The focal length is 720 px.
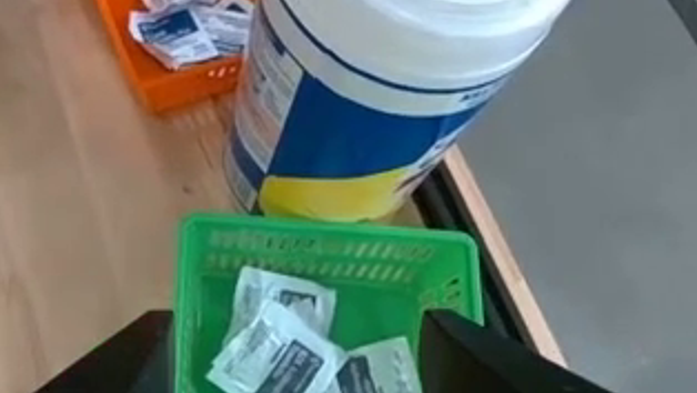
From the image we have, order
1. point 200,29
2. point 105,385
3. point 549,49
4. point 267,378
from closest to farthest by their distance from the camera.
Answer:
point 105,385 → point 267,378 → point 200,29 → point 549,49

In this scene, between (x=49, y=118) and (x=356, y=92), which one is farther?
(x=49, y=118)

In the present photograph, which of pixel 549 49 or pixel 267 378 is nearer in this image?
pixel 267 378

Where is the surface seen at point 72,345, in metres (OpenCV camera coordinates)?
(-0.145, 0.078, 0.356)

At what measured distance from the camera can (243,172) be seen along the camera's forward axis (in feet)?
1.219

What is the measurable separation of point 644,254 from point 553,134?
1.007 feet

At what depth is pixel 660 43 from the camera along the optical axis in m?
1.825

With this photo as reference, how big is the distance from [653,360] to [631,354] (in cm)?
4.6

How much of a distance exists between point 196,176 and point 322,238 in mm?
94

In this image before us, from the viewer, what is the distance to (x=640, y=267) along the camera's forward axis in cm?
155.6

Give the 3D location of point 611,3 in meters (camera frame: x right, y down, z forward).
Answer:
(0.615, -0.461, 1.834)

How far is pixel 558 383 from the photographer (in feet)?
0.270

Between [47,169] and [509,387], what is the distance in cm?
36.4

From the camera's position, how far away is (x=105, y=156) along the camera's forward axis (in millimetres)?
403

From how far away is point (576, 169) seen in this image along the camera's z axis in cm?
161.0

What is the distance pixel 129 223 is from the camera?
0.391 m

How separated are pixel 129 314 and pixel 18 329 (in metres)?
0.058

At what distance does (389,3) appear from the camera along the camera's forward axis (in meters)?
0.230

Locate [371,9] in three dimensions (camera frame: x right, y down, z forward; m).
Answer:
(0.006, -0.059, 0.231)

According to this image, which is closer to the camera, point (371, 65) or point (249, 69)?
point (371, 65)

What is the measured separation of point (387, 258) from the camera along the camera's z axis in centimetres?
39.1

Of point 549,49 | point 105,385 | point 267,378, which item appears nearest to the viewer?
point 105,385

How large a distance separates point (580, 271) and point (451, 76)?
1341 mm
